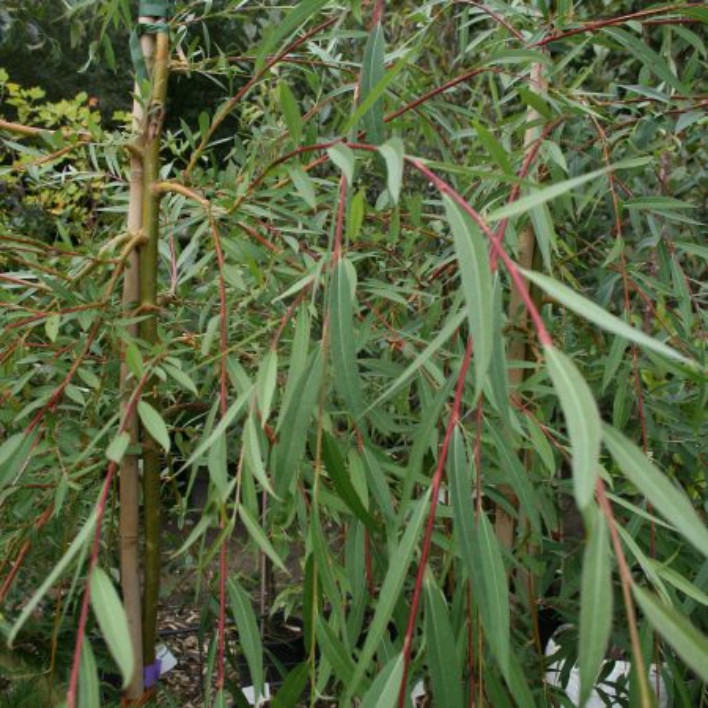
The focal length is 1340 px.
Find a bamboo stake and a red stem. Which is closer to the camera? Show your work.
Bamboo stake: at (132, 428), depth ≈ 219.9 cm
Red stem: at (222, 409), depth ≈ 178.8 cm
Comparison: 178.8 < 219.9
Closer: red stem
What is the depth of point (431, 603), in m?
1.620
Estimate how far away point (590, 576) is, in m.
1.282
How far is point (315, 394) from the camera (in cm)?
162.0
